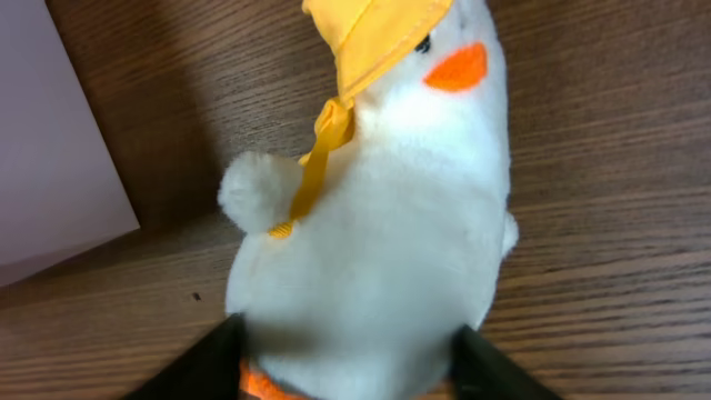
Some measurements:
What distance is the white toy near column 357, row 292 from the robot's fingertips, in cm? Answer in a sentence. The gap from the gripper tips to the white toy near column 357, row 292 is around 2.2 cm.
